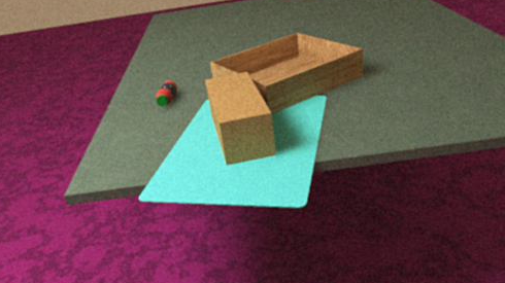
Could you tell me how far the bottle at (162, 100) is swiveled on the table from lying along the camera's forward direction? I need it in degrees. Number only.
9
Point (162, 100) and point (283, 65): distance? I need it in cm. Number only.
40.3
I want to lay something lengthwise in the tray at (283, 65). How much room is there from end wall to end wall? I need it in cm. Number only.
30.8
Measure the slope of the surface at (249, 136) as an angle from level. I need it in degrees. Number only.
90
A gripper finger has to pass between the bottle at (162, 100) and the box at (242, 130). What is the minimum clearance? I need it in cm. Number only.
15.7
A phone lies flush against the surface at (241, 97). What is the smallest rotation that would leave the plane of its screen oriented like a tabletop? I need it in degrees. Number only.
0
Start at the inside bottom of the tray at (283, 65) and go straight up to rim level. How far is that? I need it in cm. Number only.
7.5
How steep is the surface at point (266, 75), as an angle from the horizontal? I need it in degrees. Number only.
0
